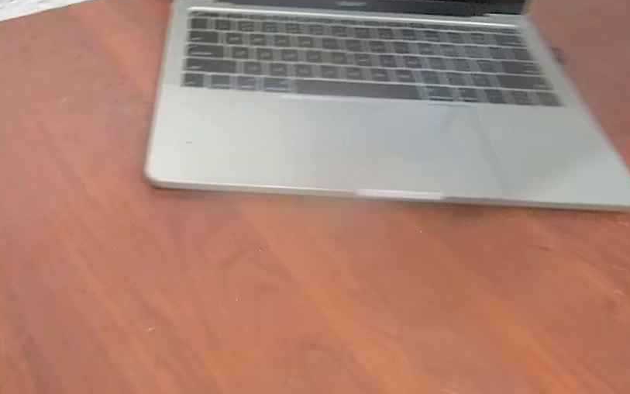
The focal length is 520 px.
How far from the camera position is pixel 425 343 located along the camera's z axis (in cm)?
27.0

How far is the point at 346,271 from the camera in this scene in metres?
0.290

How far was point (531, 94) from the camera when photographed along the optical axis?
0.426 metres

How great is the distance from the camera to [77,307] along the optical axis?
9.65 inches

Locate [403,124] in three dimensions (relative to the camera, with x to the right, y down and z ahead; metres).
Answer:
(0.055, -0.044, 0.374)

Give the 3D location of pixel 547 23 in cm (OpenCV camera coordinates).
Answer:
(19.6, -13.9, 51.6)

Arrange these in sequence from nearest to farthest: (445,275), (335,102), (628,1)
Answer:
(445,275) → (335,102) → (628,1)

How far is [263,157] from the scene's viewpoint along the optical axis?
1.082 ft

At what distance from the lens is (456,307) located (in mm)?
288

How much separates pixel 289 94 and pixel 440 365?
0.200 metres

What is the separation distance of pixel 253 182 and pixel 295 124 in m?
0.060

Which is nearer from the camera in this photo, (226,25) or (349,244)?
(349,244)

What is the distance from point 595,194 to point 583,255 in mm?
48

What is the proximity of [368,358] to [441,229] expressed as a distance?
0.097 meters

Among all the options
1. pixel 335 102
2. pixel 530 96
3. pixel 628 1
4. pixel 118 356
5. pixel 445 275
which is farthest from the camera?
pixel 628 1

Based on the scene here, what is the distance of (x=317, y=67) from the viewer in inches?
15.90

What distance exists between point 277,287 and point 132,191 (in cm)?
10.6

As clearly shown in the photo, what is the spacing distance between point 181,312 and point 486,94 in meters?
0.276

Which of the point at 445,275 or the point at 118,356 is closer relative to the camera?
the point at 118,356

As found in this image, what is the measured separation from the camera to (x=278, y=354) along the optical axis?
249 mm

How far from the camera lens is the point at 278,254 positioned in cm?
28.9

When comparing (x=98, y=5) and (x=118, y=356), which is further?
(x=98, y=5)

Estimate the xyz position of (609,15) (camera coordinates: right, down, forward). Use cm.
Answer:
(25.6, -15.0, 54.2)
